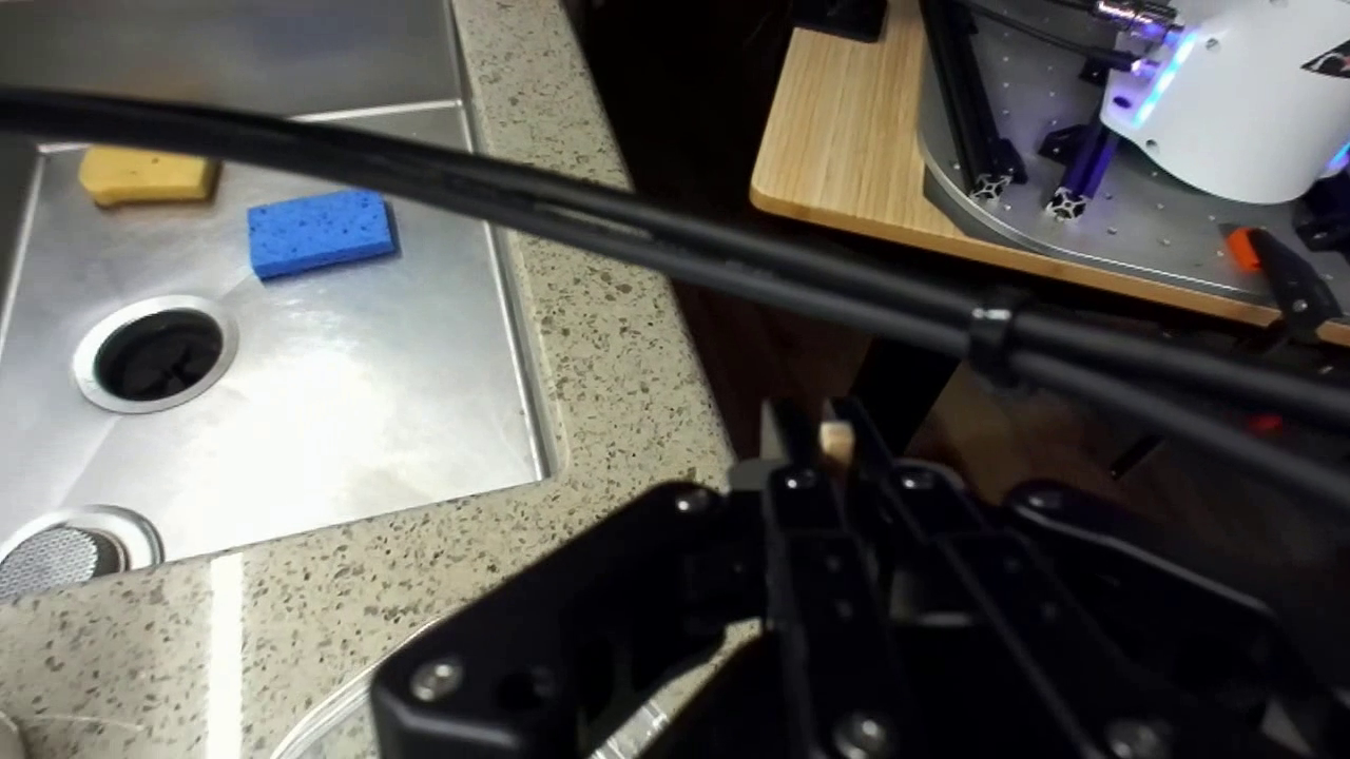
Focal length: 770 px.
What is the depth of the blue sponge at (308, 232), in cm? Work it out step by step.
True span ~ 11.2 cm
Opposite edges: (250, 245), (387, 217)
Span in the image = sqrt((387 - 250)**2 + (245 - 217)**2) = 140 px
Distance from the camera = focal length * true span / span in the image = 770 * 11.2 / 140 = 61.6 cm
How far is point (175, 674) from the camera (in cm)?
32.7
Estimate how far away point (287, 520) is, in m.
0.532
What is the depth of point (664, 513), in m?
0.117
